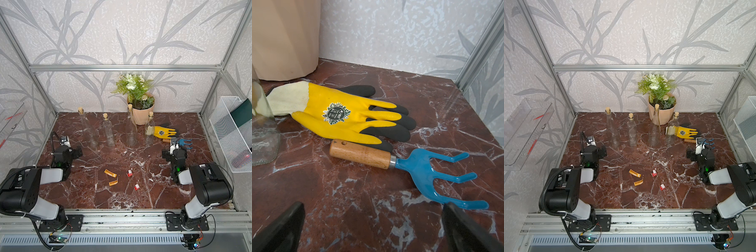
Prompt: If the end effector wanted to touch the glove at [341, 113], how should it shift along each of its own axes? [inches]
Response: The glove at [341, 113] is 2.1in to the left, 0.1in up and 6.0in forward.

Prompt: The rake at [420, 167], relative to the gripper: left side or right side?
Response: Hmm, right.

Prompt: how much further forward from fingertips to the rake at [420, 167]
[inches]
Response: Roughly 3.5in.

